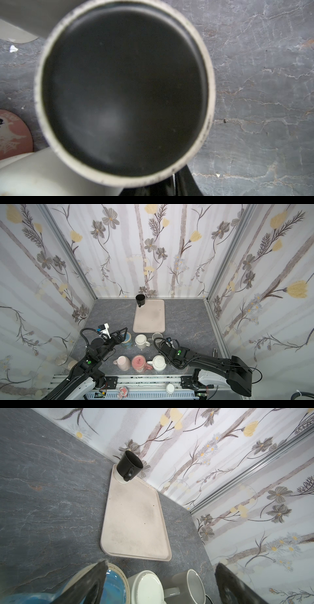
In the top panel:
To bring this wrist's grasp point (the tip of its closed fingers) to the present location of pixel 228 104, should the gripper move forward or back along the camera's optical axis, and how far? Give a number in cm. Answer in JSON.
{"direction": "forward", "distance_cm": 5.2}

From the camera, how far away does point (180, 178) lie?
0.211 feet

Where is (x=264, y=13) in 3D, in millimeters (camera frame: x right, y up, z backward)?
(135, 99, -144)

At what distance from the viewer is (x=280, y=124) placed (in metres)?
0.149

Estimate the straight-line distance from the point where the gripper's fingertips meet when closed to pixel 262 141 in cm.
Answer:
14.8

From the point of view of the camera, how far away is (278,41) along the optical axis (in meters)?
0.146

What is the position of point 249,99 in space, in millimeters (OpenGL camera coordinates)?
(117, -7, -147)

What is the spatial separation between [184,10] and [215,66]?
7.7 cm

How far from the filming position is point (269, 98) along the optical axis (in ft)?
0.484

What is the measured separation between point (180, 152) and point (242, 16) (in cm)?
17.9

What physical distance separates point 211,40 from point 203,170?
0.161 meters

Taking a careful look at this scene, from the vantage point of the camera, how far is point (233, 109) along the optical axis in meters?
0.147

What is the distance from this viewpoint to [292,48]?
14.6 cm

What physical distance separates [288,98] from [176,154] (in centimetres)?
18.9

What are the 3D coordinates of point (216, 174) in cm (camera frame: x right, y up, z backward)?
(7.4, -10.2, -14.9)

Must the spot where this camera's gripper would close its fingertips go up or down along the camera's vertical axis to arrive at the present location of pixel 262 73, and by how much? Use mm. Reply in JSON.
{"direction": "up", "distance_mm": 76}

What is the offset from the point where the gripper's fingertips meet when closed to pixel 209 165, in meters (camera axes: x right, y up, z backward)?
(0.065, -0.039, -0.054)

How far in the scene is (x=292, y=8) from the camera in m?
0.145

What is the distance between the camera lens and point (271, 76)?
147mm

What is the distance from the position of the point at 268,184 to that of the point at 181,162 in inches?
7.43

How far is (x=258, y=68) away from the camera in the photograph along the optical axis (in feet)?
0.479

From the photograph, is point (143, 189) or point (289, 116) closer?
point (143, 189)

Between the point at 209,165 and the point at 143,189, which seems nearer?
the point at 143,189

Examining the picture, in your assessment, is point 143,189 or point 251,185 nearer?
point 143,189

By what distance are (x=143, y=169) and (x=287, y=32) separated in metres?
0.227
